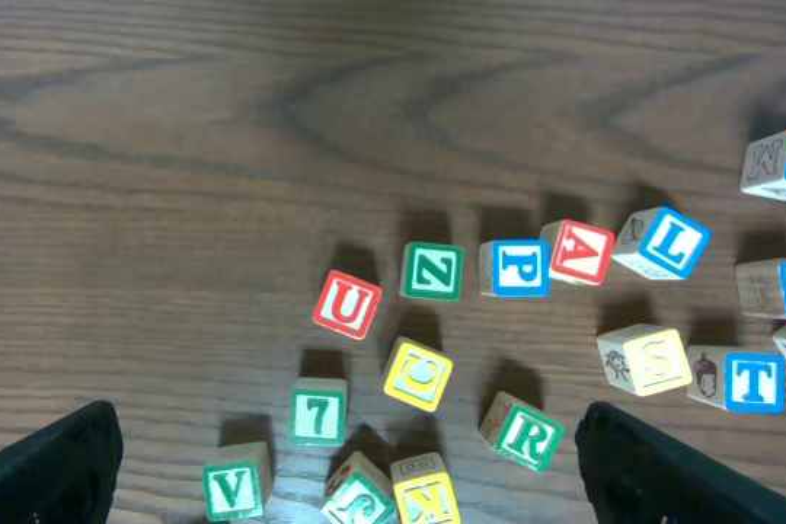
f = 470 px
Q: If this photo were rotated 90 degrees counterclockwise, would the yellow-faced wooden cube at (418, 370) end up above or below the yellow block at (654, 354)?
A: below
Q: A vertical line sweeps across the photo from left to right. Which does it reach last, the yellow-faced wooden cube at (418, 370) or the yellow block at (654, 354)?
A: the yellow block
